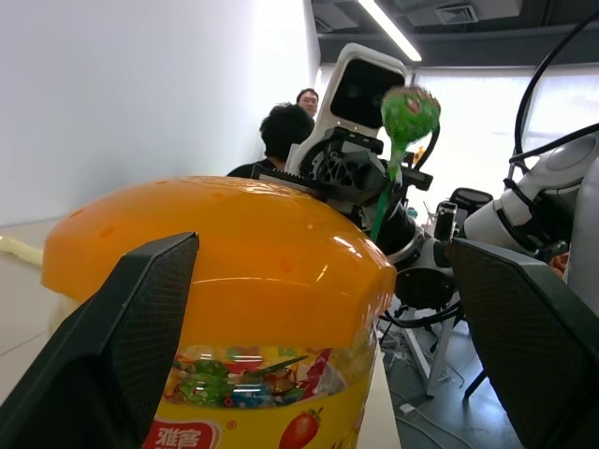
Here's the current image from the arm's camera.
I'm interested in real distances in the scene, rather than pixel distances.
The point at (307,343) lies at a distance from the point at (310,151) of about 166 mm.
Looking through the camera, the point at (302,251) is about 114 mm away.
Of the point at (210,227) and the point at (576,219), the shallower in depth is the point at (210,227).
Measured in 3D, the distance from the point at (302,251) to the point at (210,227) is 29 mm.
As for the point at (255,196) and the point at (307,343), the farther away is the point at (255,196).
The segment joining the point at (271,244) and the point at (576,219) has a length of 298 mm.
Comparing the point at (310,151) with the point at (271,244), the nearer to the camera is the point at (271,244).
